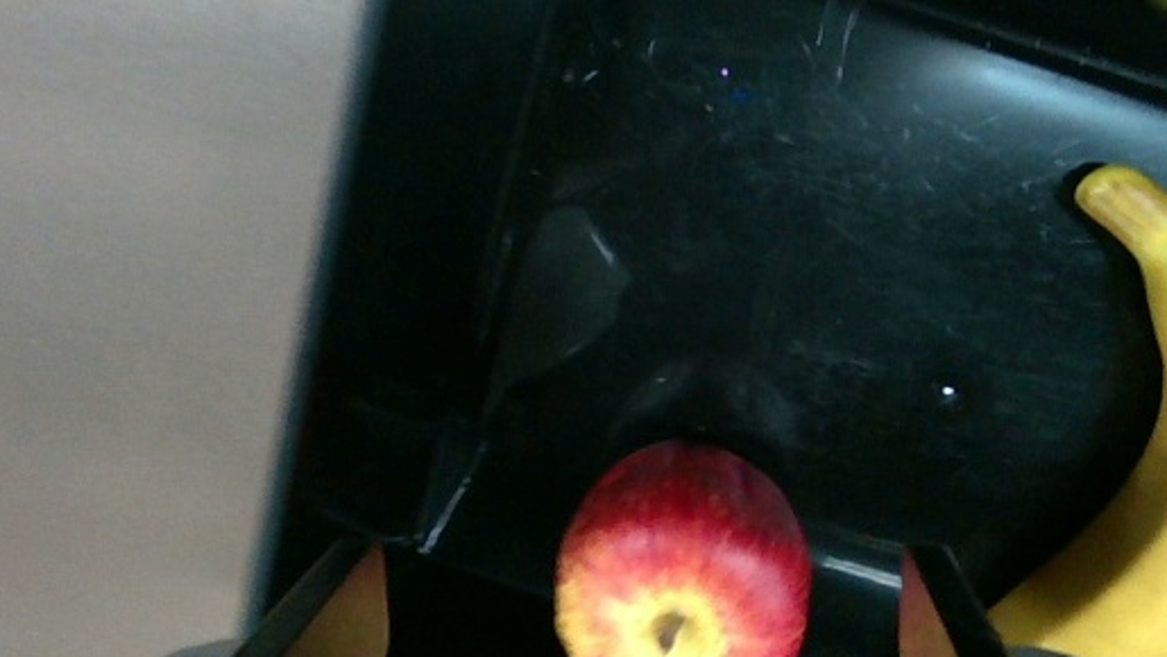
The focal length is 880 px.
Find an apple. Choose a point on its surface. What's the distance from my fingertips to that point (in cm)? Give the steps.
Where the fingertips would meet: at (643, 590), depth: about 16.4 cm
Apple: at (683, 567), depth: about 22.1 cm
Ahead = object depth - fingertip depth = 22.1 - 16.4 = 5.7 cm
Right of the fingertips: about 0.7 cm
Down from the fingertips: about 1.6 cm
Total distance = sqrt(ahead^2 + right^2 + down^2) = sqrt(5.7^2 + 0.7^2 + 1.6^2) = 6.0 cm
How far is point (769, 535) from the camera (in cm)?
23.0
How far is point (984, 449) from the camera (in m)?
0.28
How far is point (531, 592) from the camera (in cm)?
30.0
